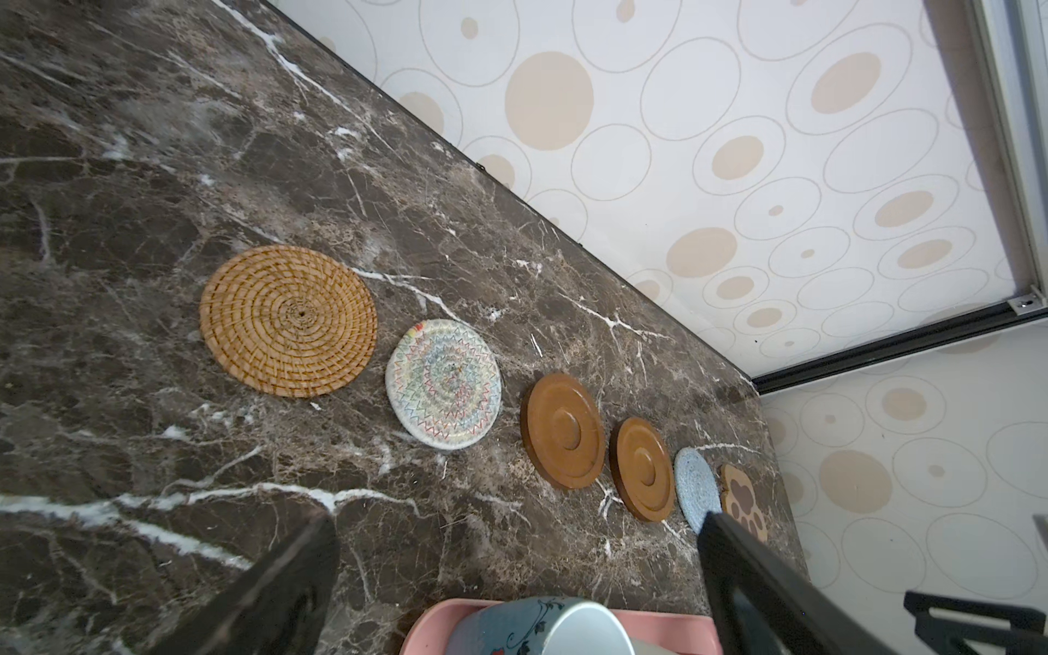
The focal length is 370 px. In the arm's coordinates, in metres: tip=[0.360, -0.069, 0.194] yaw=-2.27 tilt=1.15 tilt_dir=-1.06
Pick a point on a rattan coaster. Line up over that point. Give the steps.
Rattan coaster: pixel (287, 320)
Where the gripper would land: (320, 561)
Error right in the image ≈ -0.057 m
Error up in the image ≈ 0.132 m
Image right, in the arm's axes = (cos(yaw), sin(yaw)) = (cos(-2.27), sin(-2.27)) = (-0.644, -0.765)
Image up, in the arm's axes = (-sin(yaw), cos(yaw)) = (0.765, -0.644)
Move = error right × image right + error up × image up = -0.057 × (-0.644, -0.765) + 0.132 × (0.765, -0.644) = (0.138, -0.041) m
Goal = tip + move = (0.360, -0.069) + (0.138, -0.041) = (0.498, -0.110) m
Length of the move = √(0.138² + (-0.041)²) = 0.144 m
Already lined up (within 0.02 m)? 0.144 ≥ 0.02, so no
